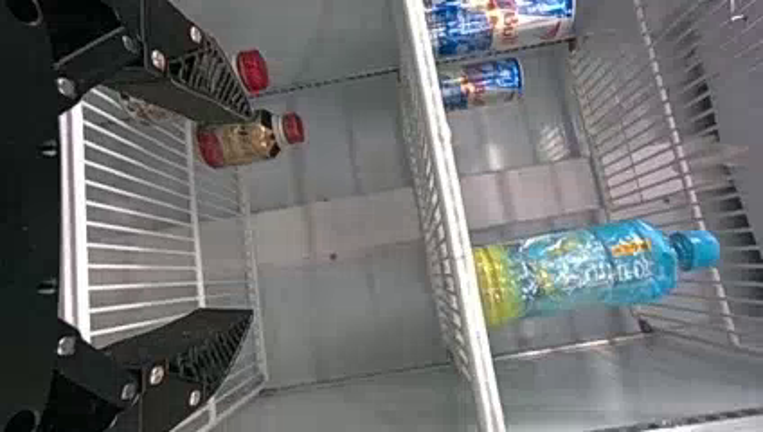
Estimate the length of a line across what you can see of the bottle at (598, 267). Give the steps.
Actual size: about 5.9 cm
Opposite edges: (592, 228), (604, 303)
Size in the image = sqrt((604 - 592)^2 + (303 - 228)^2) = 76 px
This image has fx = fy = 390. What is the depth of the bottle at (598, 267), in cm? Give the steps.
Depth = focal length * actual size / size in the image = 390 * 5.9 / 76 = 30.3 cm
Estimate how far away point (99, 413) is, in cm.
10.3
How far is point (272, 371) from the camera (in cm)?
60.1
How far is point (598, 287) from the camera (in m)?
0.297
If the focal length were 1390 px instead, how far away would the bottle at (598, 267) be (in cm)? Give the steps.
Depth = focal length * actual size / size in the image = 1390 * 5.9 / 76 = 107.9 cm
